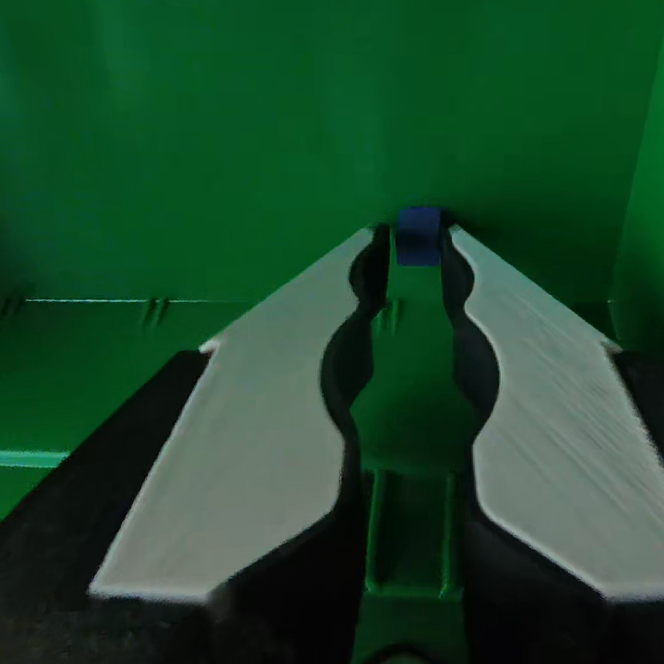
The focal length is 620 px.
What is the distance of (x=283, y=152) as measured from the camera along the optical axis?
14.4cm

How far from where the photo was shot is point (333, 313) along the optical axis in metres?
0.105

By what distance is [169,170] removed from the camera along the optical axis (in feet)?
0.506

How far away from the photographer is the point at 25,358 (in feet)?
0.625

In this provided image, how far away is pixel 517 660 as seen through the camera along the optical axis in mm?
110

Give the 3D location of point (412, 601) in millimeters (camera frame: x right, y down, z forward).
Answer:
(18, 55, 131)

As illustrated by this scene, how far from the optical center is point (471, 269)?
11.4 cm

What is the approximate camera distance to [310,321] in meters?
0.104

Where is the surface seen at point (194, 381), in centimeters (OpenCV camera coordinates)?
(-1.9, 0.7, 9.5)

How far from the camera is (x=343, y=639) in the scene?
0.127 metres

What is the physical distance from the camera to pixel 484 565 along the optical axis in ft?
0.239
